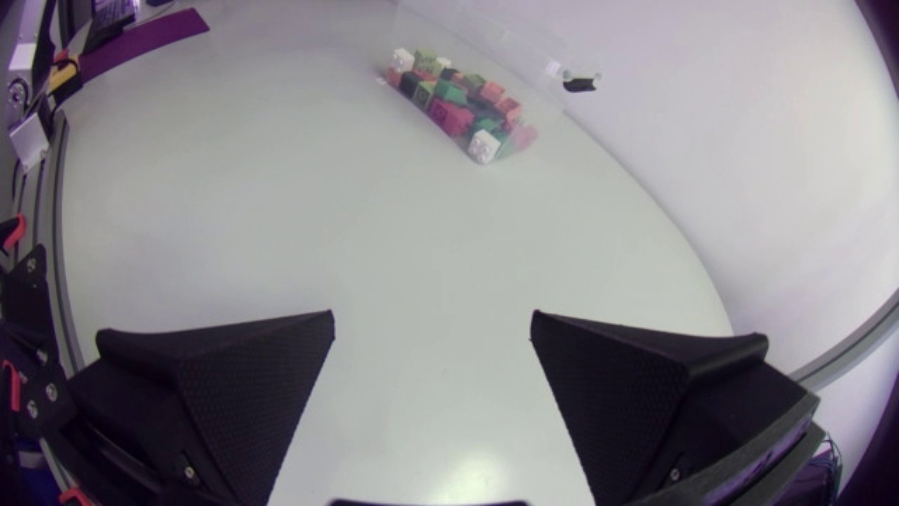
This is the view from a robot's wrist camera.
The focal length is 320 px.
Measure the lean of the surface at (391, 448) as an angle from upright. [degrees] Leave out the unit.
90
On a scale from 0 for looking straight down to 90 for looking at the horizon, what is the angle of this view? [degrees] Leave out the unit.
39
